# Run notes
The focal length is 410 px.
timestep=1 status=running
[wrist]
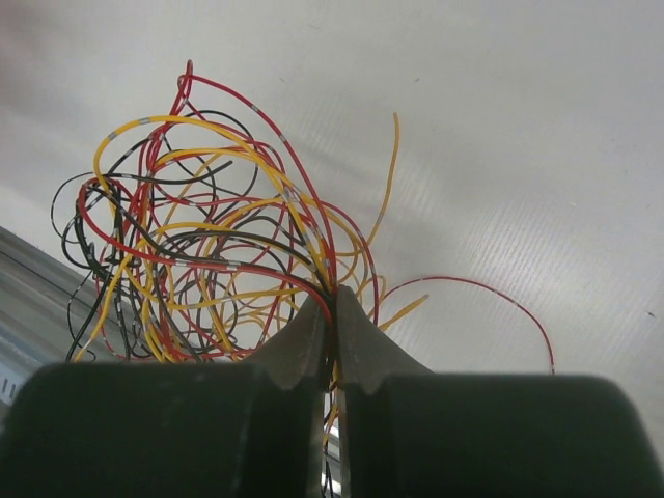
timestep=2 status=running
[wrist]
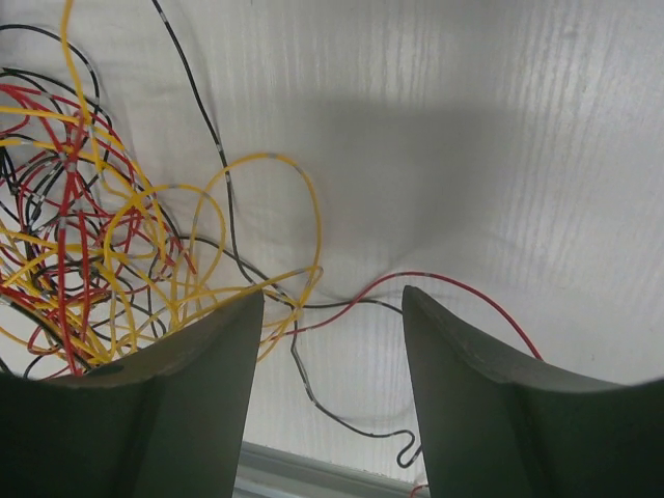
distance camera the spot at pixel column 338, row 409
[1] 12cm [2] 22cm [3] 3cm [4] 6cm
[2]
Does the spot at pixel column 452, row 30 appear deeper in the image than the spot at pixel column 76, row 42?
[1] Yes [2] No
[2]
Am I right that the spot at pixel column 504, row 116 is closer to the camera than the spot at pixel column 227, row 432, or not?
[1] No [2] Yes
[1]
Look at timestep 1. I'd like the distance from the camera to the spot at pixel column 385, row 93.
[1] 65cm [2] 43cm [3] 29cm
[3]
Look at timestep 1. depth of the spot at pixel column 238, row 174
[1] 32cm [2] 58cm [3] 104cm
[1]
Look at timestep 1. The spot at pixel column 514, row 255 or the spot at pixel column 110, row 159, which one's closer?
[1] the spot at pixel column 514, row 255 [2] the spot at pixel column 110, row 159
[1]
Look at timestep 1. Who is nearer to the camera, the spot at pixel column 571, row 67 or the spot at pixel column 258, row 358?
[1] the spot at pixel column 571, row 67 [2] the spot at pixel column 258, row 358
[2]
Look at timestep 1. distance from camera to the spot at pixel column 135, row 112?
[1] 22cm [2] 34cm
[2]
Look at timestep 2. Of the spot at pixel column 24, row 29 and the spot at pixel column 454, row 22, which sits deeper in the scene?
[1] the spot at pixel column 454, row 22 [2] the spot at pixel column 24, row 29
[2]
